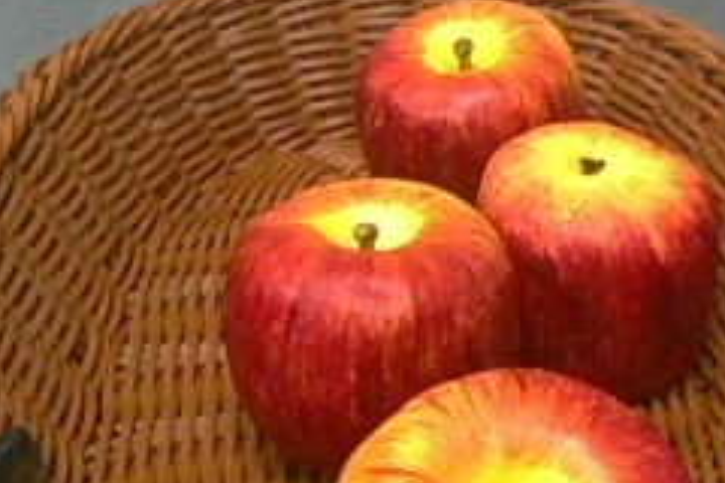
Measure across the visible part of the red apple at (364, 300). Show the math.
Physical size ~ 6.9 cm
Edge pixels: (233, 383), (487, 225)
Apparent size = sqrt((487 - 233)**2 + (383 - 225)**2) = 299 px
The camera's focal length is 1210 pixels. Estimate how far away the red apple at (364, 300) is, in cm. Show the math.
Depth = focal length * physical size / apparent size = 1210 * 6.9 / 299 = 27.9 cm
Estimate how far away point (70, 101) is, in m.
0.373
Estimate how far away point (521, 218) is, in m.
0.303
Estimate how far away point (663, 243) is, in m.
0.297
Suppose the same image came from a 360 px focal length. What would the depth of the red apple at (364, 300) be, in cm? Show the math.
Depth = focal length * physical size / apparent size = 360 * 6.9 / 299 = 8.3 cm
